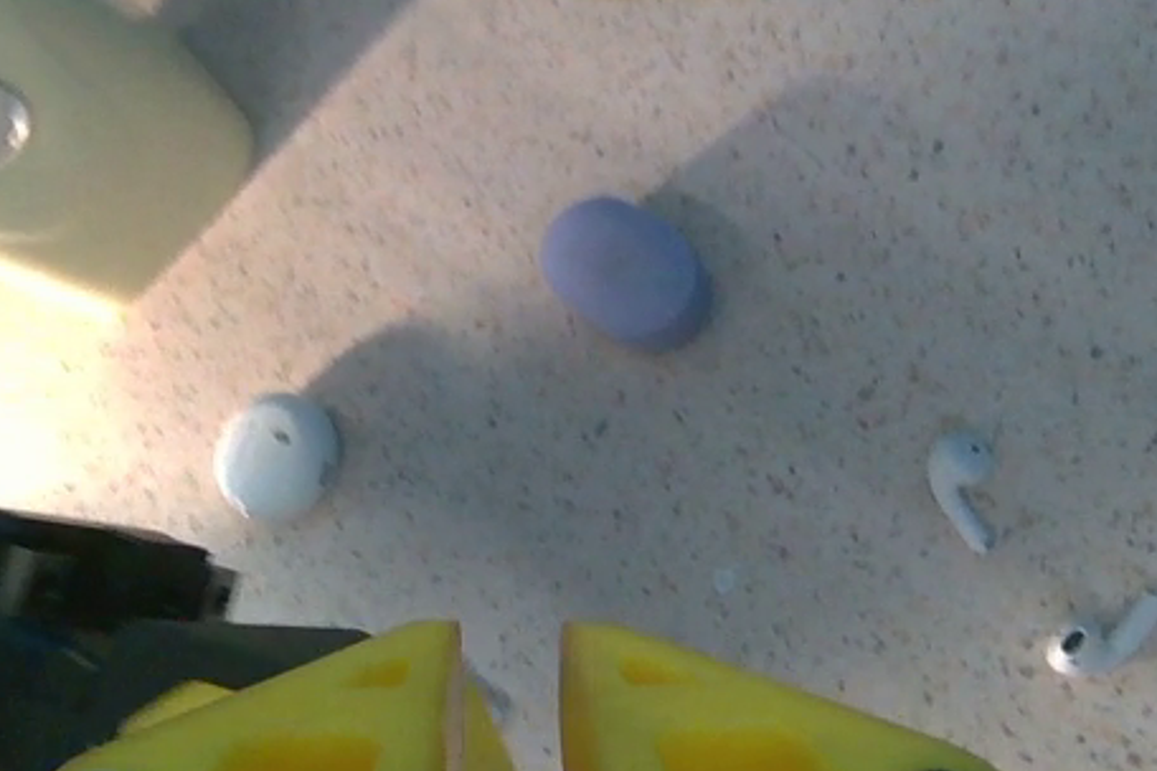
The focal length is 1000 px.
wondering how long the purple case at [625, 272] is
Answer: Roughly 2.4 inches at its longest.
Is the white case at [277, 455]'s width bigger than 4.5 inches? (Y/N)
Answer: N.
Edge to edge, how wide is the purple case at [625, 272]?
Answer: I'd put it at 1.7 inches.
